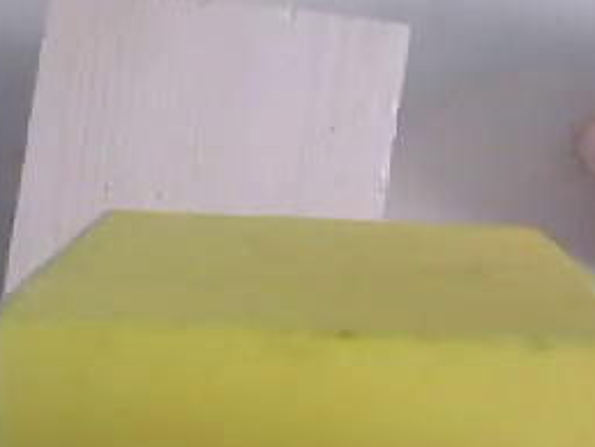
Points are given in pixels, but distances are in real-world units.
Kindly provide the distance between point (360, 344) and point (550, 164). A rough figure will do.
~24 centimeters

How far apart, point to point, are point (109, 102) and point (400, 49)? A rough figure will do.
~6 centimeters

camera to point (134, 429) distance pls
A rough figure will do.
~9 centimeters

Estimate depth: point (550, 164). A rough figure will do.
~32 centimeters

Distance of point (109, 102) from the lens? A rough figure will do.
~25 centimeters

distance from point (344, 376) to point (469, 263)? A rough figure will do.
~4 centimeters

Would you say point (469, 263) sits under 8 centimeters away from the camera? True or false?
false

